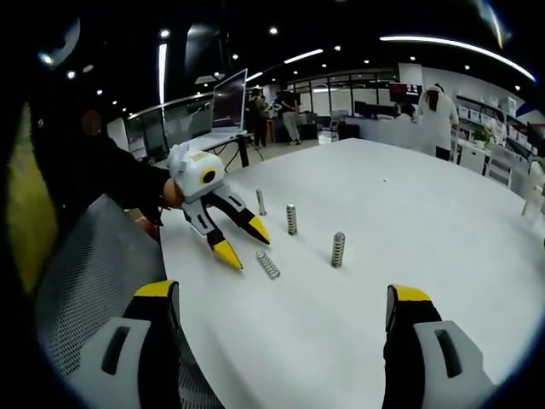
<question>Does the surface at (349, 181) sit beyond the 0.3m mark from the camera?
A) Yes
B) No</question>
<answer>A</answer>
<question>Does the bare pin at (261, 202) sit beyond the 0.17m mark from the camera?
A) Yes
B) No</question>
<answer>A</answer>
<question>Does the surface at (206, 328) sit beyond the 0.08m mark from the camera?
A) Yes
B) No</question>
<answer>A</answer>
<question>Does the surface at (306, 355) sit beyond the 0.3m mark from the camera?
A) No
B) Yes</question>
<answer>A</answer>
